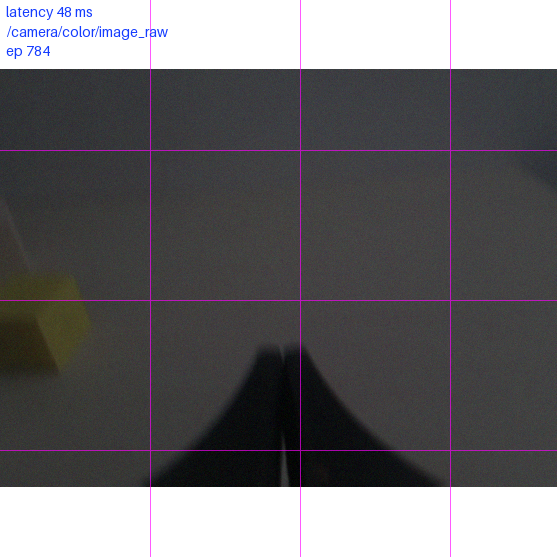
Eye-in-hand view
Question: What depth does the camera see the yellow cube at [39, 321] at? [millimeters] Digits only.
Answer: 350

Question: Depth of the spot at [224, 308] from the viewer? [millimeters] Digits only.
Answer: 437

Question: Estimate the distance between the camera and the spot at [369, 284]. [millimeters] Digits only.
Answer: 459

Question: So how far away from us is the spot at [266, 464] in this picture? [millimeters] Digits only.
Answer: 65

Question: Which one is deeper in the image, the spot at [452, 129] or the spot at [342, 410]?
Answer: spot at [452, 129]

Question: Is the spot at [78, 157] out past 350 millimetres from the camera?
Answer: Yes.

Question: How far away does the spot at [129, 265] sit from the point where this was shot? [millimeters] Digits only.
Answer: 517

